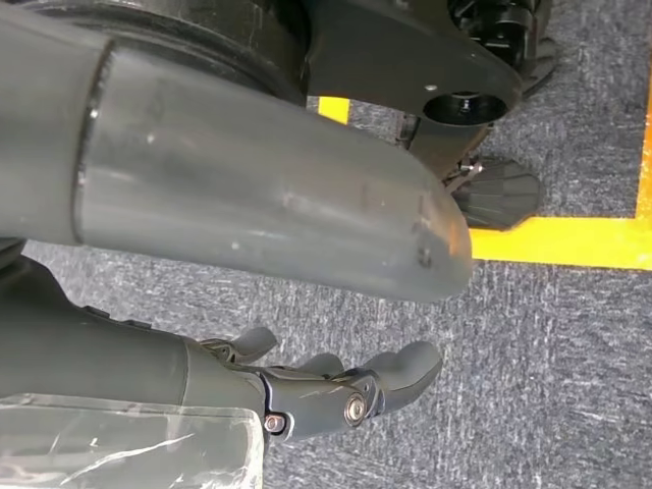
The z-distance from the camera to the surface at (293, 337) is 76.0 cm.
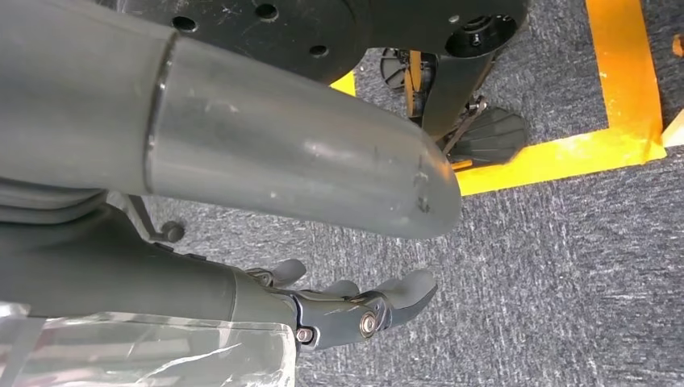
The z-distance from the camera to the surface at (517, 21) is 23.4 cm.
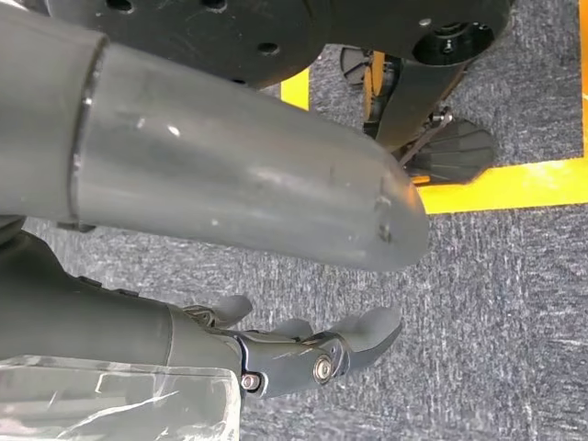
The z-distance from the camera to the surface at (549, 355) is 52.6 cm.
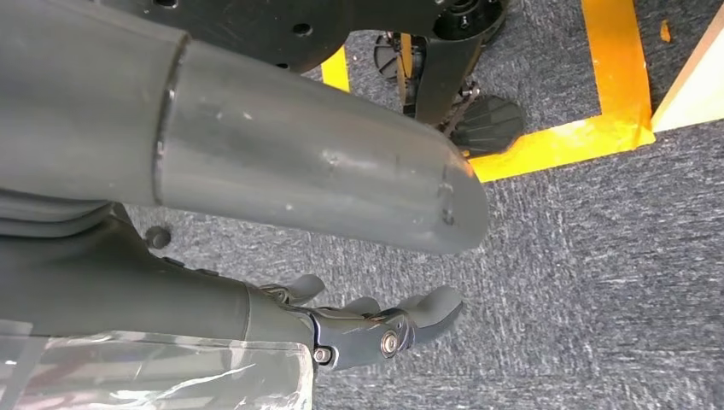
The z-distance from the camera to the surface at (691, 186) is 49.1 cm.
